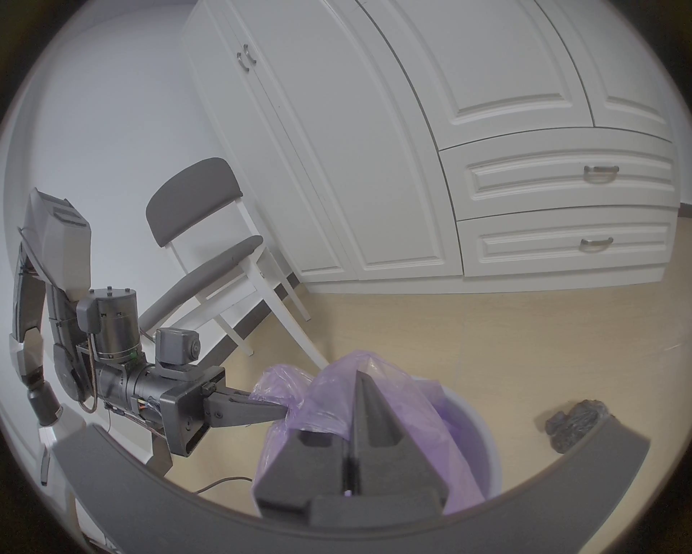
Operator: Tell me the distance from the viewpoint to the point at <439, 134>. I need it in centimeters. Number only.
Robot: 33.2
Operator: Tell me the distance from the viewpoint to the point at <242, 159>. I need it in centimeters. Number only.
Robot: 66.3
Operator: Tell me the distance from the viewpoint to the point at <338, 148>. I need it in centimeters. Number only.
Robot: 46.9
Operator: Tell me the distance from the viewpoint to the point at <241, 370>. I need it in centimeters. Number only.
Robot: 71.8
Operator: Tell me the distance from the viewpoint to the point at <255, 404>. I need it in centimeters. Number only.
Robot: 13.6
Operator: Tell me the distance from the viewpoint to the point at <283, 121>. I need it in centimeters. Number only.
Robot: 47.9
